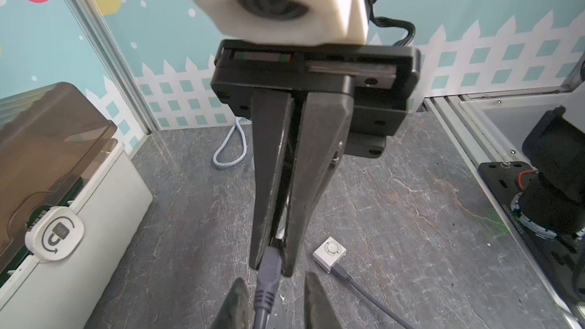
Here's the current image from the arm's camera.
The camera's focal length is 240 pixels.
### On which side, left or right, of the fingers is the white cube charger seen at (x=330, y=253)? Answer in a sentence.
In this image, the white cube charger seen at (x=330, y=253) sits on the gripper's right.

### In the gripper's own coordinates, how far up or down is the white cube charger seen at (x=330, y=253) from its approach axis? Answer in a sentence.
The up/down move of the end effector in its own frame that lines it up with the white cube charger seen at (x=330, y=253) is 0.171 m down.

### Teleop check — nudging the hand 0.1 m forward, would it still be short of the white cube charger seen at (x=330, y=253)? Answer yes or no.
Yes.

